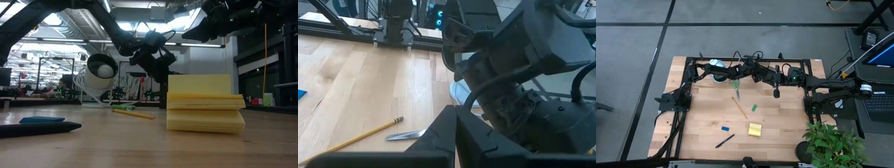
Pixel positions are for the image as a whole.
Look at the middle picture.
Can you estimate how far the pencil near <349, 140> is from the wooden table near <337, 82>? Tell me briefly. ~17.5 cm
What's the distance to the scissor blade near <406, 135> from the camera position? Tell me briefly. The scissor blade near <406, 135> sits about 35.1 cm away.
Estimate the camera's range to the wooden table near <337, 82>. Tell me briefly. I'd say 42.7 cm.
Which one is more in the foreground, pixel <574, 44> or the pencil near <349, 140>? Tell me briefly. Pixel <574, 44> is the nearer one.
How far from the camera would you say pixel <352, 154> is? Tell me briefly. I'd estimate 3.5 cm.
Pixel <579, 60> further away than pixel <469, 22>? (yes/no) no
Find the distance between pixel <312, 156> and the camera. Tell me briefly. Approximately 28.2 cm.
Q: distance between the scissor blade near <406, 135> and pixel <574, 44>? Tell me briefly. Approximately 29.3 cm.
